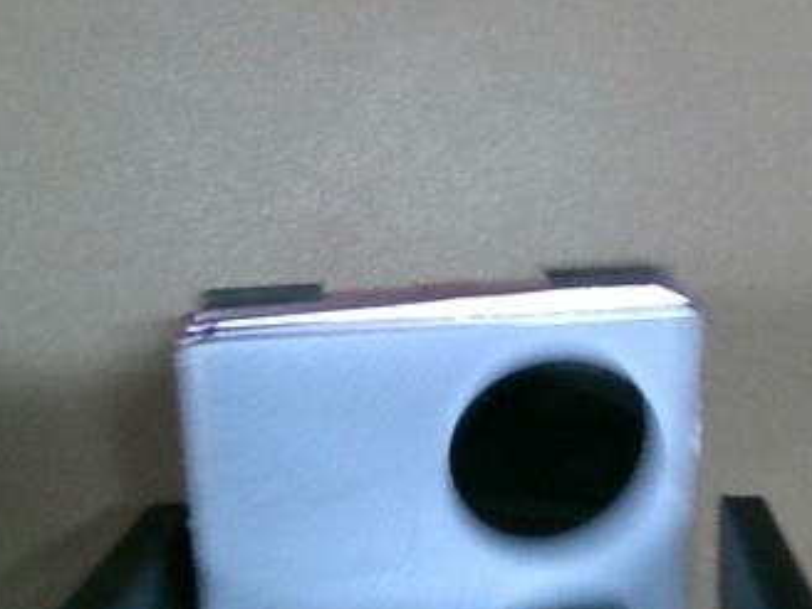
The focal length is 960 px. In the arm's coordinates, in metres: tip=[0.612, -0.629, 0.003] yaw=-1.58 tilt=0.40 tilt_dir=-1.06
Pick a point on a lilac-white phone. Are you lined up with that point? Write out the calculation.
Lilac-white phone: at (436, 513)
Where the gripper would land: (462, 524)
Offset right in the picture ≈ -0.012 m
Offset up in the picture ≈ 0.010 m
Picture right, in the arm's axes = (cos(yaw), sin(yaw)) = (cos(-1.58), sin(-1.58)) = (-0.009, -1.000)
Picture up, in the arm's axes = (-sin(yaw), cos(yaw)) = (1.000, -0.009)
Move = offset right × picture right + offset up × picture up = -0.012 × (-0.009, -1.000) + 0.010 × (1.000, -0.009) = (0.010, 0.012) m
New position = tip + move = (0.612, -0.629) + (0.010, 0.012) = (0.622, -0.617) m
Distance to move = √(0.010² + 0.012²) = 0.016 m
Lined up (within 0.02 m)? 0.016 < 0.02, so yes
